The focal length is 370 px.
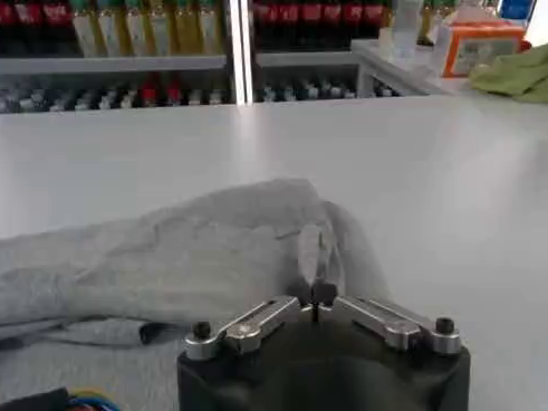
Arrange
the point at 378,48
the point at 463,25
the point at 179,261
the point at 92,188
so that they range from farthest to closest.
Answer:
the point at 378,48 → the point at 463,25 → the point at 92,188 → the point at 179,261

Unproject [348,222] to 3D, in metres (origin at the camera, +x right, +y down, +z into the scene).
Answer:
(0.060, 0.014, 0.293)

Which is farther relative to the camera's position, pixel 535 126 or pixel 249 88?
pixel 249 88

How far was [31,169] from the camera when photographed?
15.03 inches

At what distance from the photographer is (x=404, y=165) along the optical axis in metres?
0.377

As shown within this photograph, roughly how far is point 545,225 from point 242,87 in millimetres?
1031

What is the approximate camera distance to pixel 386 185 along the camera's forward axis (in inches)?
13.50

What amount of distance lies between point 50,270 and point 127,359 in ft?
0.292

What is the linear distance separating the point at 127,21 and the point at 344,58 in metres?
0.686

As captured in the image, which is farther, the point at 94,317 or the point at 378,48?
the point at 378,48

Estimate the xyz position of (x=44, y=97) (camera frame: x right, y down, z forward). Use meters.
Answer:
(-0.773, -0.362, 1.304)

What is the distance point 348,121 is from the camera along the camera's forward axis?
0.489 metres

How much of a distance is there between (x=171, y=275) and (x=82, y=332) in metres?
0.055

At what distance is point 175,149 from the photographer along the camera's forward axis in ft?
1.367

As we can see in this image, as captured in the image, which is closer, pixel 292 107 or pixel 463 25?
pixel 292 107

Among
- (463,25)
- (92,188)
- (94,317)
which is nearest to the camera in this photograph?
(94,317)

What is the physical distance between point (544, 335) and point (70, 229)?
319 millimetres

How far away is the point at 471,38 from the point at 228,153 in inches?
21.90

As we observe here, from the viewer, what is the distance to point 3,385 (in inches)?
7.22

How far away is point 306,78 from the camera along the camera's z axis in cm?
143.3

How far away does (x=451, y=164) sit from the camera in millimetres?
378

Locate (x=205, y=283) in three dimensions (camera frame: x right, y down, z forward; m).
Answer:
(-0.041, 0.047, 0.227)

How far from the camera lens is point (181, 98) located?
4.264 feet
